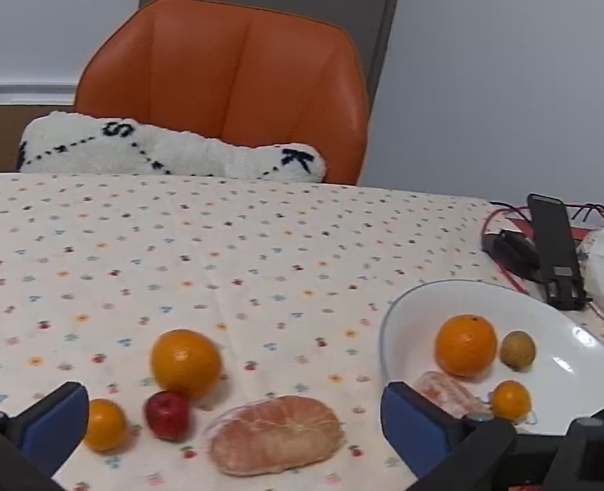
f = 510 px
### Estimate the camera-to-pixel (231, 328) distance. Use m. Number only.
0.31

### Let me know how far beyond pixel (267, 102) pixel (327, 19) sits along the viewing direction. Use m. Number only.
0.84

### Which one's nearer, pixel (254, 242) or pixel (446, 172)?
pixel (254, 242)

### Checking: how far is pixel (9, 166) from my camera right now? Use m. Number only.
1.42

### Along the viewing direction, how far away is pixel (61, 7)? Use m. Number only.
1.33

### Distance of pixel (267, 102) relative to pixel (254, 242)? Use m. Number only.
0.44

